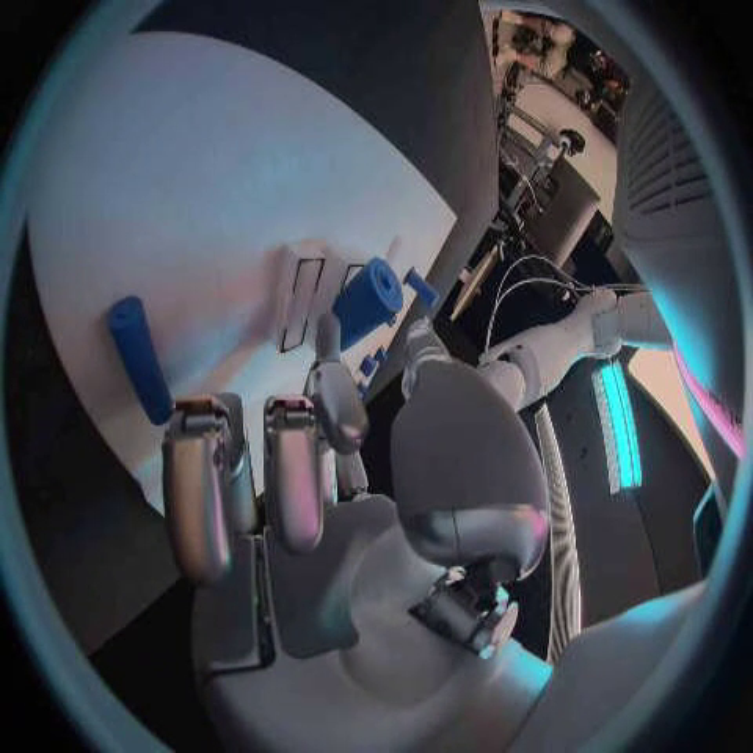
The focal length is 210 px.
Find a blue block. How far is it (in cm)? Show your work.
Location: (372, 300)
Edges: (345, 287), (381, 323)
Span in the image = √((381 − 345)² + (323 − 287)²) = 51 px
Physical span ≈ 3.0 cm
Distance = focal length × physical span / span in the image = 210 × 3.0 / 51 = 12.4 cm
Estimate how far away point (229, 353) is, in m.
0.109
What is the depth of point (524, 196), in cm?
94.1
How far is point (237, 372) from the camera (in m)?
0.122
